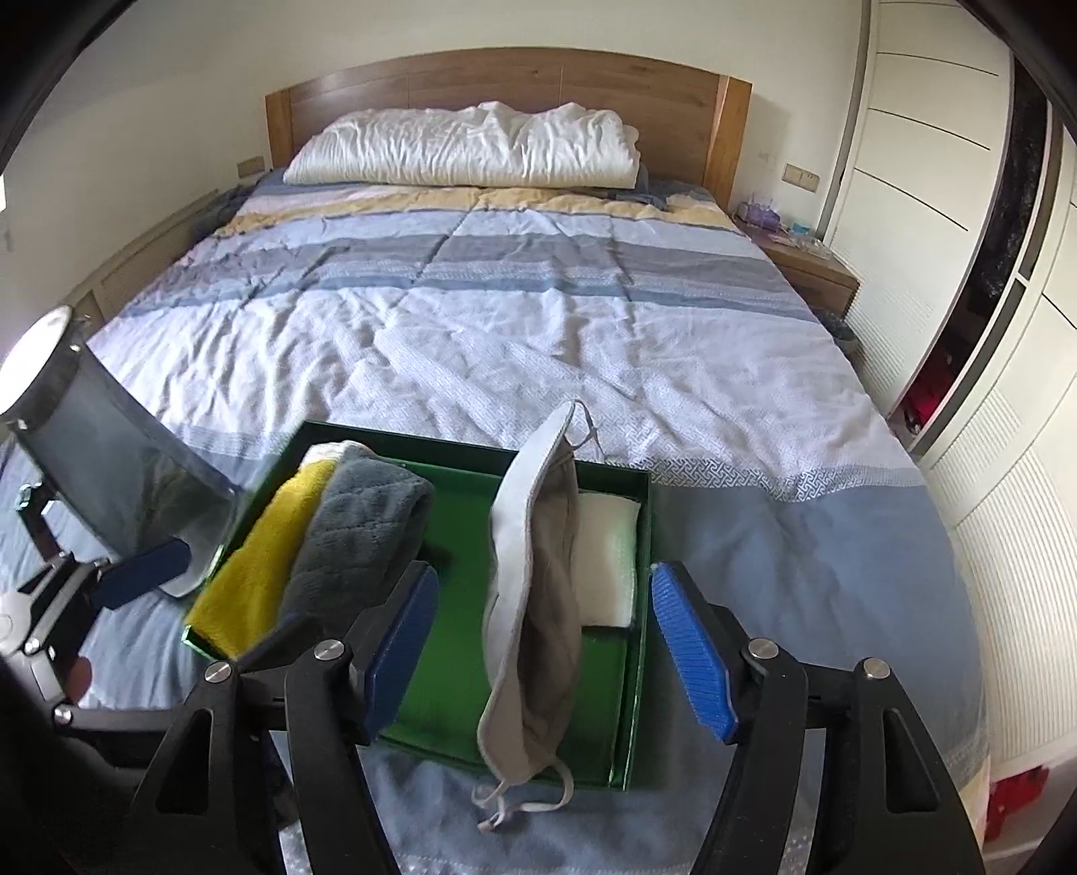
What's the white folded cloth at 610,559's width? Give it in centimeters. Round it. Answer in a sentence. In reality, the white folded cloth at 610,559 is 4 cm wide.
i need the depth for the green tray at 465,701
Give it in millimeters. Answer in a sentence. The green tray at 465,701 is at a depth of 222 mm.
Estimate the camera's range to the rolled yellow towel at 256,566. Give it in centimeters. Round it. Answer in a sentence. The camera sees the rolled yellow towel at 256,566 at a depth of 23 cm.
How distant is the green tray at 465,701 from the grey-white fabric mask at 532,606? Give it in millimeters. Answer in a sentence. Taking depth into account, the grey-white fabric mask at 532,606 and the green tray at 465,701 are 79 mm apart.
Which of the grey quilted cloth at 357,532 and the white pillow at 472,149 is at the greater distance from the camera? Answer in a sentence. Of the grey quilted cloth at 357,532 and the white pillow at 472,149, the one with the larger depth is the white pillow.
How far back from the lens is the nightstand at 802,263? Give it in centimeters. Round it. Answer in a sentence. In this image, the depth of the nightstand at 802,263 is roughly 110 cm.
